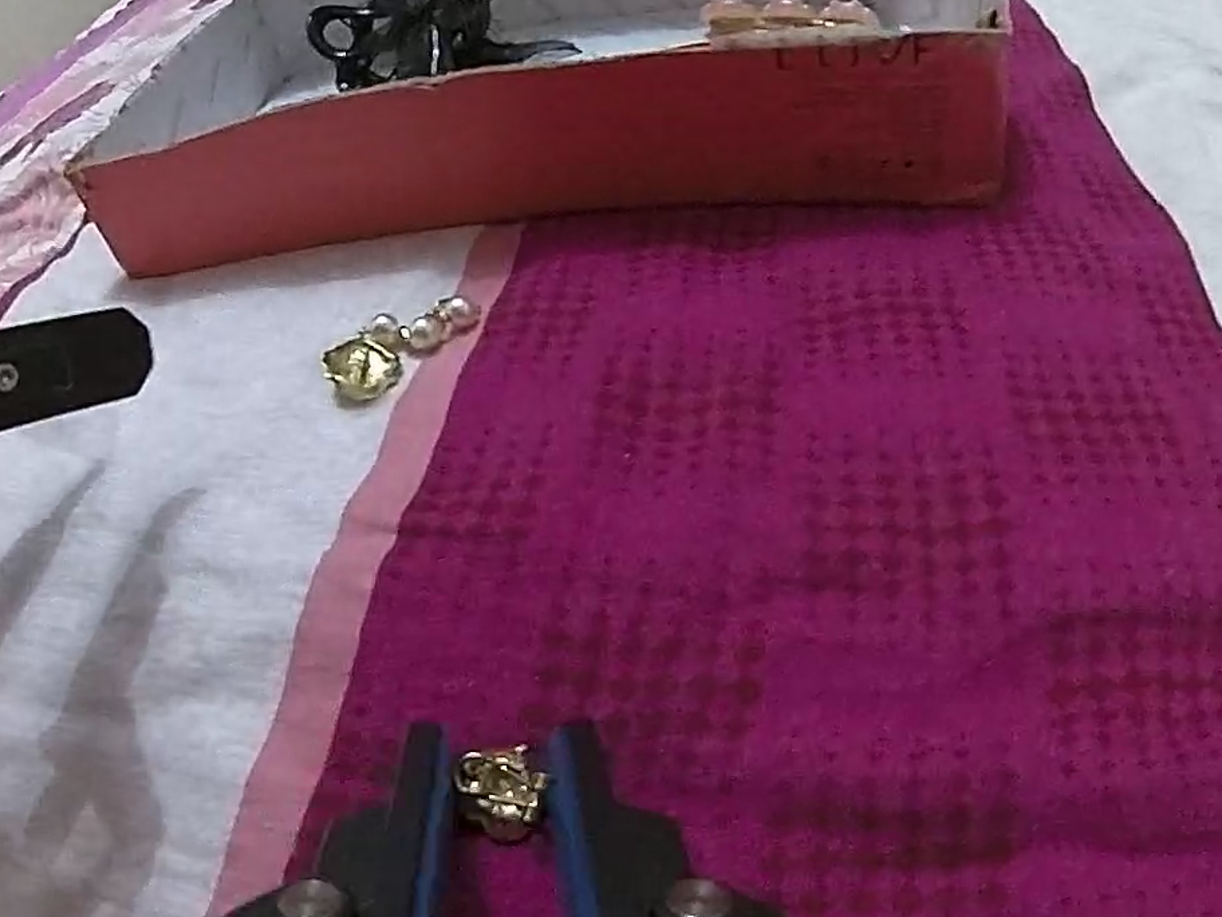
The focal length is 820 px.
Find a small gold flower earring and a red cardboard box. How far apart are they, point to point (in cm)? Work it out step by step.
Small gold flower earring: pixel (503, 788), depth ≈ 11.6 cm
Red cardboard box: pixel (560, 142), depth ≈ 18.5 cm
Difference in the image plane ≈ 13.4 cm
Depth difference = 18.5 - 11.6 = 6.9 cm
Total distance = √(difference in the image plane² + depth difference²) = √(13.4² + 6.9²) = 15.1 cm
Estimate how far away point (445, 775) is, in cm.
10.6
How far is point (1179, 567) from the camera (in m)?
0.102
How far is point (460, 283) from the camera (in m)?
0.195
